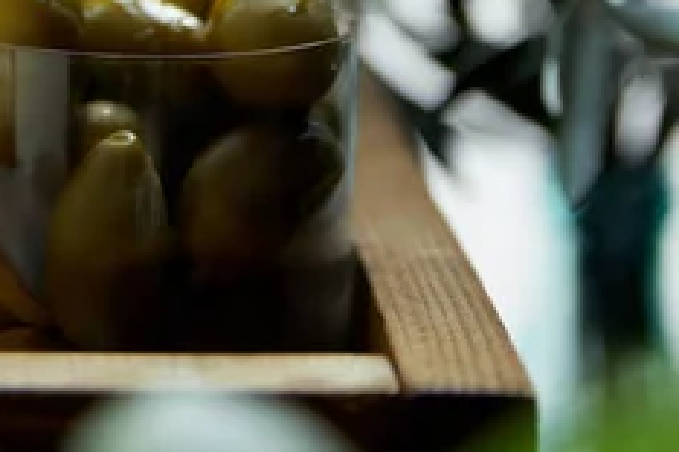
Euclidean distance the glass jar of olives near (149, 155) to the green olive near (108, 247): 15 mm
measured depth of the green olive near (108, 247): 537 mm
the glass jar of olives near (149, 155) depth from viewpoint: 539 mm
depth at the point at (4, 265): 550 mm
